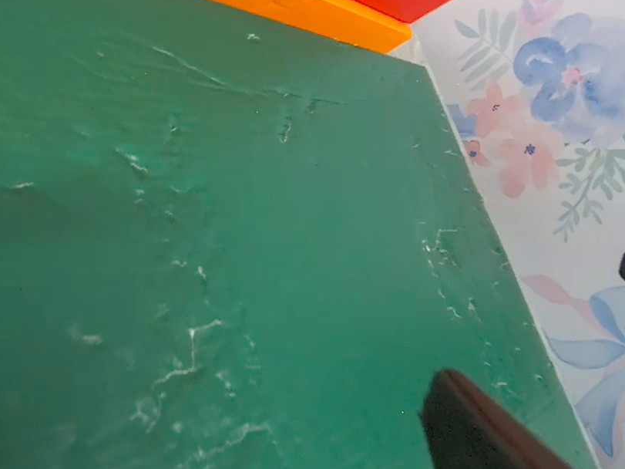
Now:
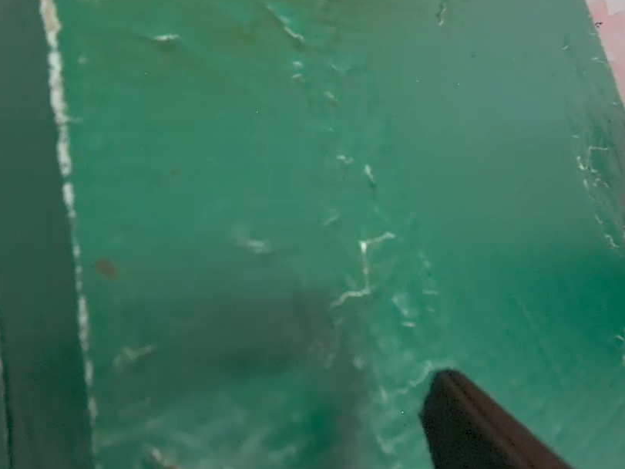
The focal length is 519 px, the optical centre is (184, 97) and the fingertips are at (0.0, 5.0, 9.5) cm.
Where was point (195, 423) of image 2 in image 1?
out of view
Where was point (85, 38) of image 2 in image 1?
out of view
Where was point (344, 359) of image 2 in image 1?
[165, 424]
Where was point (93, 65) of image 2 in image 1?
out of view
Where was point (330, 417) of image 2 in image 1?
out of view
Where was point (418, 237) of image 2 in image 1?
[246, 322]
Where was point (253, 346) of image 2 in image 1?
[80, 417]
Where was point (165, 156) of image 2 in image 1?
[18, 276]
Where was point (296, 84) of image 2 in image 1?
[137, 207]
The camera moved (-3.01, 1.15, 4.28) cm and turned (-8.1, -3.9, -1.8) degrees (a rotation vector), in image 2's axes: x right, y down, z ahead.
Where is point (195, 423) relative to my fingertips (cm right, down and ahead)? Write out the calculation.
Match in image 1: out of view, so can't triangulate
Estimated depth ≈ 8.1 cm
Right of the camera ≈ 0.2 cm
Down from the camera ≈ 4.8 cm
Offset = (right, down, depth) - fingertips = (0.2, 4.8, 8.1) - (0.0, 5.0, 9.5) = (0.2, -0.2, -1.4) cm
Would the fingertips close on that exact spot? yes
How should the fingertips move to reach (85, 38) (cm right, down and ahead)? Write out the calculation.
Match in image 1: out of view, so can't triangulate
Estimated depth ≈ 9.1 cm
Right of the camera = (x - centre x) · depth / focal length = (85 - 184) · 9.1 / 519 = -1.7 cm
Down from the camera = (y - centre y) · depth / focal length = (38 - 97) · 9.1 / 519 = -1.0 cm
Offset = (right, down, depth) - fingertips = (-1.7, -1.0, 9.1) - (0.0, 5.0, 9.5) = (-1.7, -6.0, -0.4) cm
Would the fingertips close on that exact spot? no
